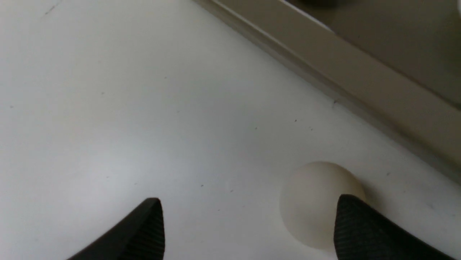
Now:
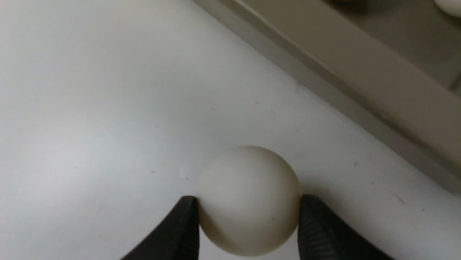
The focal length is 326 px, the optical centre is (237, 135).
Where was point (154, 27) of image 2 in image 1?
[205, 57]
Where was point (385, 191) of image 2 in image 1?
[421, 196]
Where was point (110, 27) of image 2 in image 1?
[168, 59]
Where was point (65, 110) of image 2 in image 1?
[133, 131]
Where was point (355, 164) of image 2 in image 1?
[391, 171]
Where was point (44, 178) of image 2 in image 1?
[118, 189]
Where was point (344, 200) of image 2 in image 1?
[383, 205]
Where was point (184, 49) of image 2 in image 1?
[232, 75]
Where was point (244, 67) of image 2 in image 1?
[285, 88]
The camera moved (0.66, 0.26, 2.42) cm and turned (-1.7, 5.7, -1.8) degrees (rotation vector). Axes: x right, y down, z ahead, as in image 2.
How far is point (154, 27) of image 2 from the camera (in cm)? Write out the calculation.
Same point in image 1: (205, 57)
Lens distortion: small
Corrected for the turn = (205, 57) rotated by (1.7, -5.7, 1.8) degrees = (174, 44)
Disparity in x = 174 - 154 = 20 px
Pixels from centre = 174 - 237 = -63 px
Depth = (focal length × move right - pixels from centre × move ahead) / disparity = (326 × 0.66 - (-63) × 2.42) / 20 = (215.16 - (-152.46)) / 20 = 367.62 / 20 = 18.4 cm
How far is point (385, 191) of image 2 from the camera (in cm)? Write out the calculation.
Same point in image 1: (421, 196)
Lens distortion: small
Corrected for the turn = (421, 196) rotated by (1.7, -5.7, 1.8) degrees = (378, 188)
Disparity in x = 378 - 385 = -7 px, too small to triangulate
Depth by eye ≈ 16.2 cm
